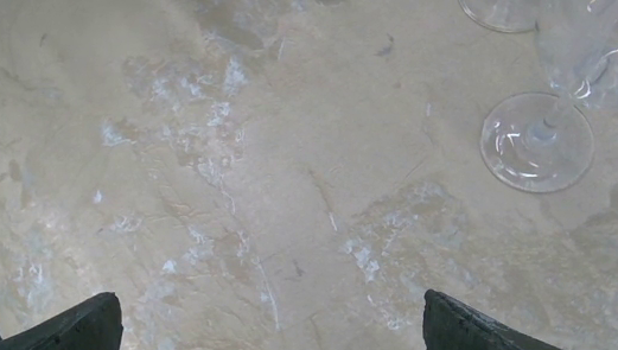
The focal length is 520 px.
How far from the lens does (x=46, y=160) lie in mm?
372

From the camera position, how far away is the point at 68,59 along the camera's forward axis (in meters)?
0.400

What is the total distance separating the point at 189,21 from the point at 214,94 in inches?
2.66

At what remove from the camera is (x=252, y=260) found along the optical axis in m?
0.330

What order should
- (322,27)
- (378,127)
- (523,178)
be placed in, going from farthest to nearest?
(322,27) > (378,127) > (523,178)

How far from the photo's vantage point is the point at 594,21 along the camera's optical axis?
0.641 ft

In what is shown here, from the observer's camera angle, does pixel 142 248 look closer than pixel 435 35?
Yes

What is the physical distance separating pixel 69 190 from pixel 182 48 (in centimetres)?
13.5

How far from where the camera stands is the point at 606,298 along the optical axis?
30.2 cm

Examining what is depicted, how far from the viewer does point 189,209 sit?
0.347 m

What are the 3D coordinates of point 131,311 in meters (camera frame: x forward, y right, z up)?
(0.327, -0.118, -0.090)

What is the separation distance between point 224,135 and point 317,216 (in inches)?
3.49

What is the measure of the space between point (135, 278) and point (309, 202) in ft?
0.415

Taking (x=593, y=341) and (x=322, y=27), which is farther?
(x=322, y=27)

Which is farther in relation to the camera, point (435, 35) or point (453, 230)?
point (435, 35)

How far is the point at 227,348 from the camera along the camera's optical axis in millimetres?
313

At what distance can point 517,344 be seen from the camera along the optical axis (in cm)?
9.9

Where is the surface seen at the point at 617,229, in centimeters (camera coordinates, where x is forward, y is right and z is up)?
(31.5, 18.3, -3.3)

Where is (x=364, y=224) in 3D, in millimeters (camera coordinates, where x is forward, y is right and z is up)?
(331, 35, -32)

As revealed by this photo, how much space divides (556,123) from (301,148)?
0.537 feet

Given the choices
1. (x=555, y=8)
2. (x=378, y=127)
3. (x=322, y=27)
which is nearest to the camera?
(x=555, y=8)

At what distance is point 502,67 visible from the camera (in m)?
0.359

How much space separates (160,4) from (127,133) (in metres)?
0.110
